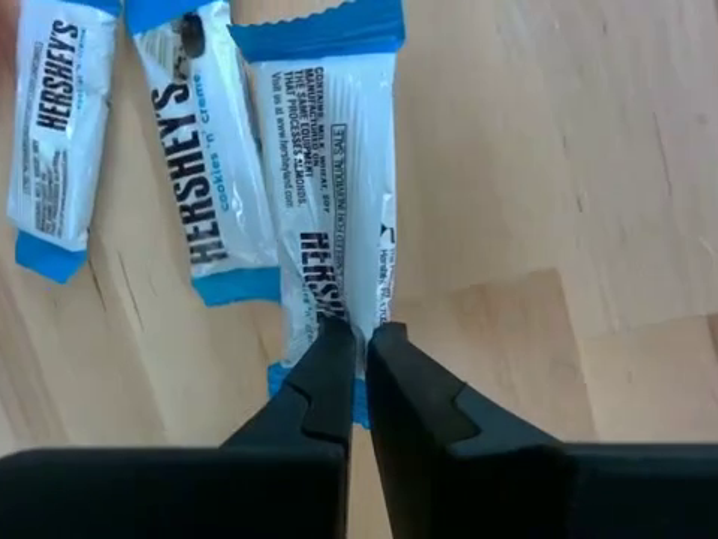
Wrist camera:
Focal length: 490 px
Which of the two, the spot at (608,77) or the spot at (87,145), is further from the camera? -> the spot at (87,145)
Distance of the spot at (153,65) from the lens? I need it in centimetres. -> roughly 13.1 centimeters
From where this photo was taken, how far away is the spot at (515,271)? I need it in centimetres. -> roughly 13.1 centimeters
